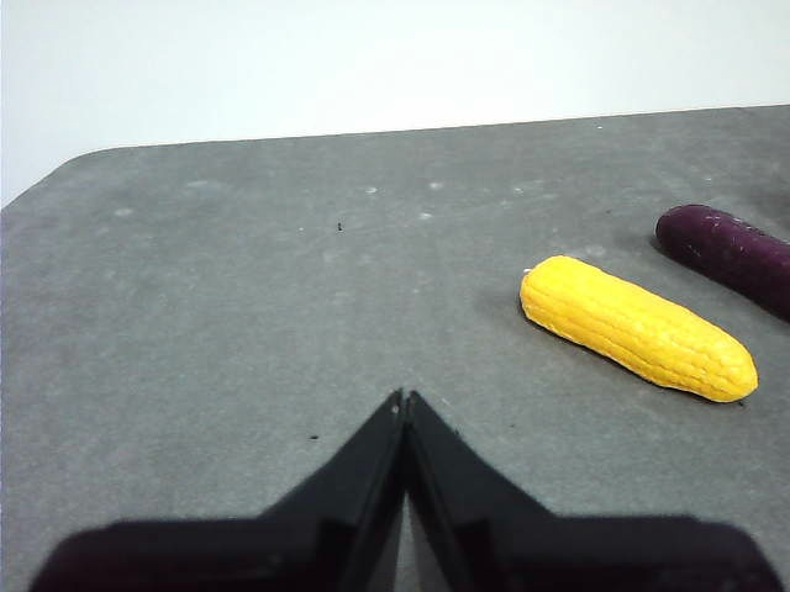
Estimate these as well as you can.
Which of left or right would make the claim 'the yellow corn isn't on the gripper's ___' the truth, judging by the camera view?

left

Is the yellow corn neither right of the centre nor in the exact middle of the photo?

no

